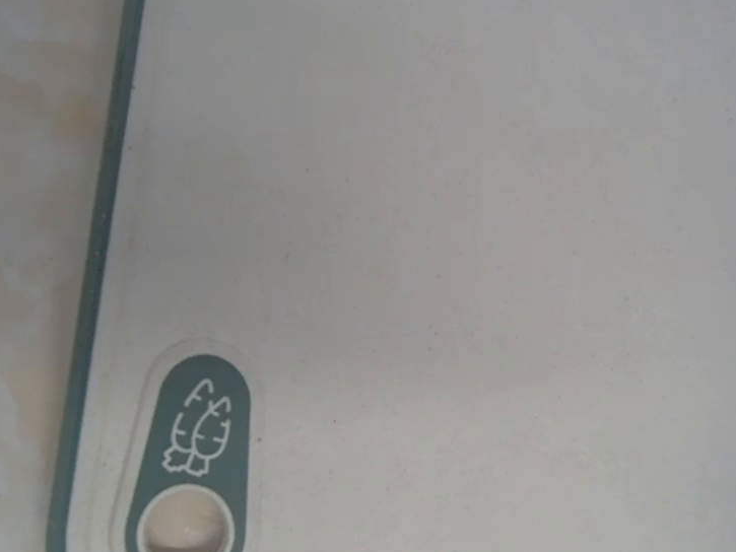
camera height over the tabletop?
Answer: 209 millimetres
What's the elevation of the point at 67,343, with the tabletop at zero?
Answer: 0 millimetres
